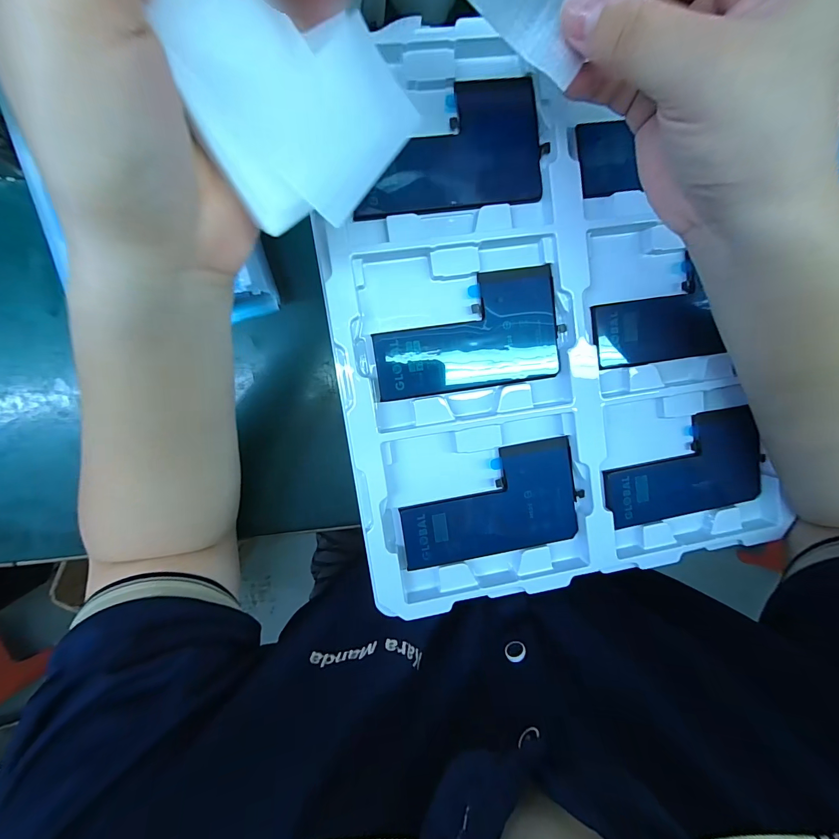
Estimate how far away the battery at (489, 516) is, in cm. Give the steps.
Opposite edges: (400, 522), (574, 486)
True size ≈ 10.9 cm
Size in the image = √((574 - 400)² + (522 - 486)²) = 178 px
Focal length ≈ 380 px
Distance = focal length × true size / size in the image = 380 × 10.9 / 178 = 23.3 cm
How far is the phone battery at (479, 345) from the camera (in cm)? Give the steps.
Opposite edges: (373, 348), (555, 319)
True size ≈ 10.8 cm
Size in the image = √((555 - 373)² + (348 - 319)²) = 184 px
Distance = focal length × true size / size in the image = 380 × 10.8 / 184 = 22.3 cm
